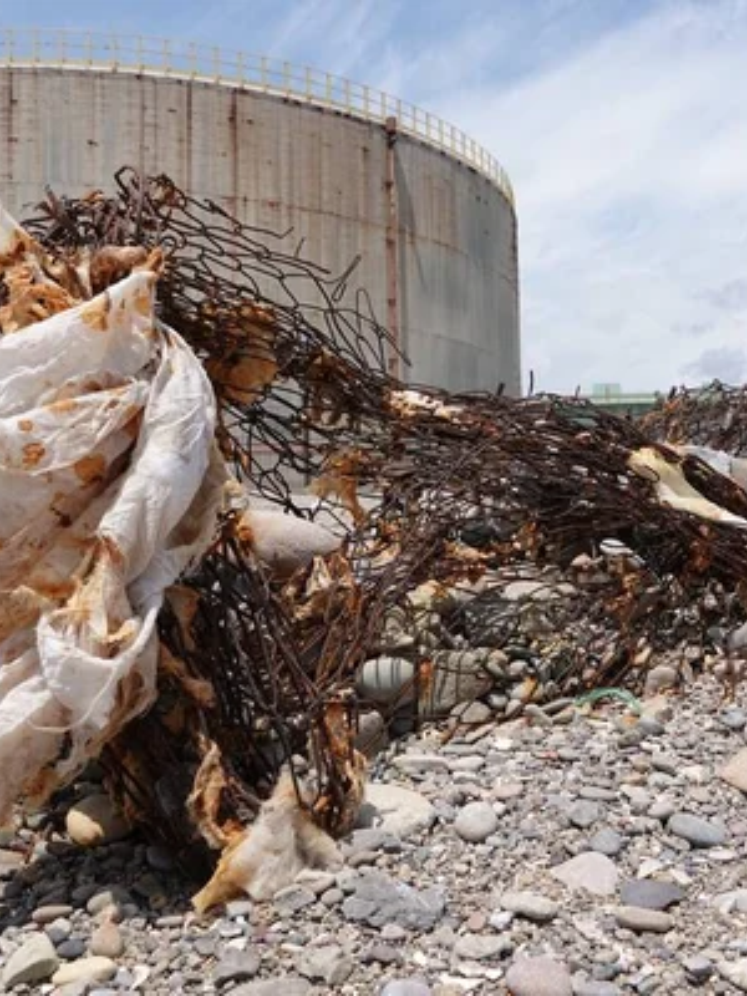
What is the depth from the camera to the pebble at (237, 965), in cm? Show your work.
Edges: (213, 967), (259, 967)
Actual span across the view ≈ 8.7 cm
Span in pixels = 259 - 213 = 46 px
Focal length ≈ 1060 px
Distance from the camera = focal length * actual span / span in pixels = 1060 * 8.7 / 46 = 200.5 cm
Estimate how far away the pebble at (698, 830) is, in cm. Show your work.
Edges: (667, 821), (728, 841)
Actual span across the view ≈ 14.7 cm
Span in pixels = sqrt((728 - 667)^2 + (841 - 821)^2) = 64 px
Distance from the camera = focal length * actual span / span in pixels = 1060 * 14.7 / 64 = 243.5 cm
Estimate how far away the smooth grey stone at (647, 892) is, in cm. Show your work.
Edges: (620, 888), (683, 897)
Actual span across the view ≈ 13.2 cm
Span in pixels = sqrt((683 - 620)^2 + (897 - 888)^2) = 64 px
Distance from the camera = focal length * actual span / span in pixels = 1060 * 13.2 / 64 = 218.6 cm
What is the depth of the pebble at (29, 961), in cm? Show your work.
Edges: (1, 974), (56, 949)
Actual span across the view ≈ 11.8 cm
Span in pixels = sqrt((56 - 1)^2 + (974 - 949)^2) = 60 px
Distance from the camera = focal length * actual span / span in pixels = 1060 * 11.8 / 60 = 208.5 cm
